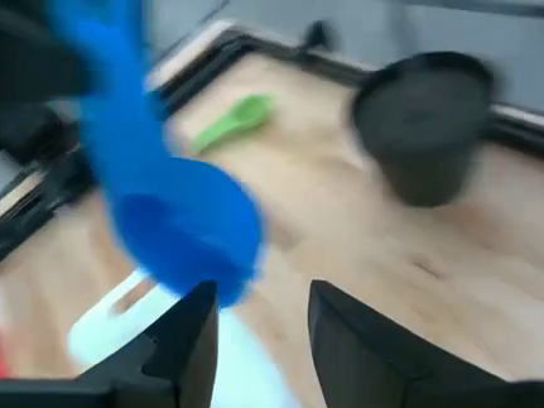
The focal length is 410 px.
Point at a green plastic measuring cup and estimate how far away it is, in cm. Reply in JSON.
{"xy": [250, 113], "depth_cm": 59.4}
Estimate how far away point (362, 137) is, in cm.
34.9
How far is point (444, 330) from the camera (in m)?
0.32
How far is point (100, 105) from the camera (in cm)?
14.1
